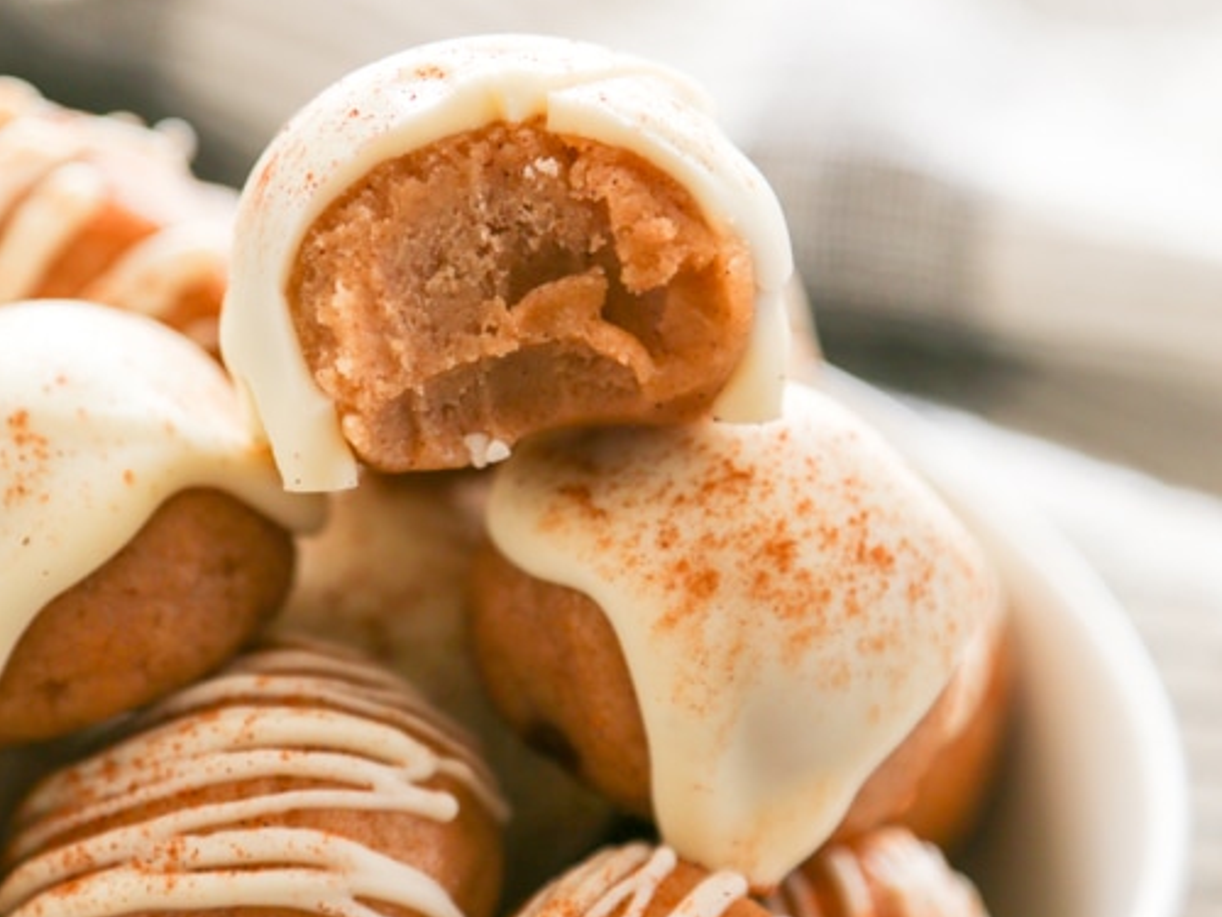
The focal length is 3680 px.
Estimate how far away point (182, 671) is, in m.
0.24
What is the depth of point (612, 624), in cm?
23.9
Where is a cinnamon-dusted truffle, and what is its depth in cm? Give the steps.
Position in the image: (499, 260)
Opposite edges: (226, 304), (783, 221)
Span in pixels = sqrt((783 - 226)^2 + (304 - 221)^2) = 563 px
Actual span: about 3.5 cm
Depth = focal length * actual span / span in pixels = 3680 * 3.5 / 563 = 22.9 cm
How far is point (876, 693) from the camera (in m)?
0.24
